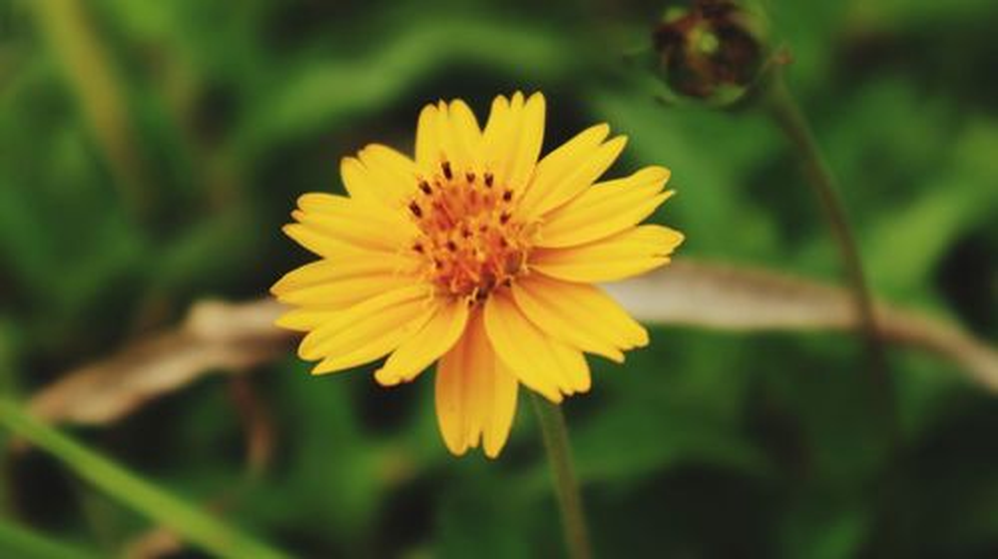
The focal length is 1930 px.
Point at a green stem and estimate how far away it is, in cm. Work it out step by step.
Location: (839, 232)
Opposite edges: (779, 72), (895, 436)
Apparent size = √((895 - 779)² + (436 - 72)²) = 382 px
Physical size ≈ 2.6 cm
Depth = focal length · physical size / apparent size = 1930 · 2.6 / 382 = 13.1 cm
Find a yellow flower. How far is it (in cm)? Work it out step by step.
Location: (476, 264)
Opposite edges: (280, 320), (667, 196)
Apparent size = √((667 - 280)² + (320 - 196)²) = 406 px
Physical size ≈ 2.4 cm
Depth = focal length · physical size / apparent size = 1930 · 2.4 / 406 = 11.4 cm
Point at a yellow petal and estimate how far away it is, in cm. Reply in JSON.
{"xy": [609, 256], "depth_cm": 11.1}
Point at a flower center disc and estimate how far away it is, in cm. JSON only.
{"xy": [468, 232], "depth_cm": 12.0}
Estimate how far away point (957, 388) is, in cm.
16.2
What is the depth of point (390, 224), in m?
0.120
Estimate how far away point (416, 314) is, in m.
0.115
